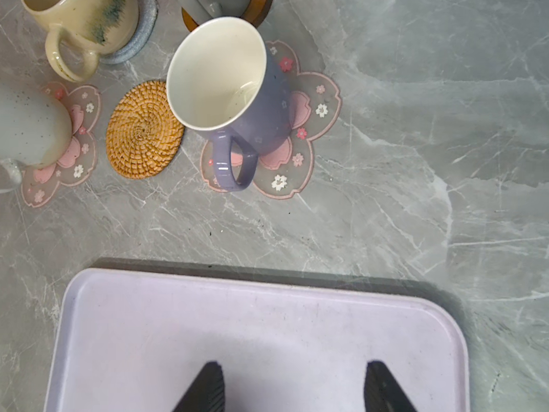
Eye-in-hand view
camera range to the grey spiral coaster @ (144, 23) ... 41.6 cm.
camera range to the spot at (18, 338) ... 41.5 cm.
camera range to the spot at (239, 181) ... 29.0 cm.
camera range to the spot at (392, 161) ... 28.7 cm.
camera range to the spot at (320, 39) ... 33.1 cm.
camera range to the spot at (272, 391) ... 29.5 cm.
